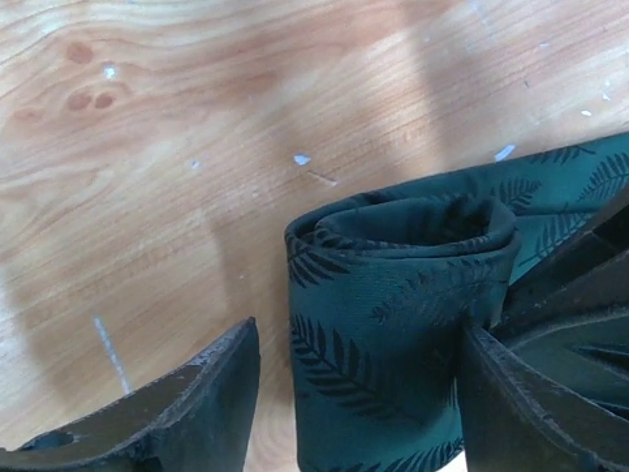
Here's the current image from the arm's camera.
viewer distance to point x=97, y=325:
14 centimeters.
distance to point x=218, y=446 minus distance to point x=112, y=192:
-4 centimeters.
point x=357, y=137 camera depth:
16 centimeters.
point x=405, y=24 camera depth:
16 centimeters.
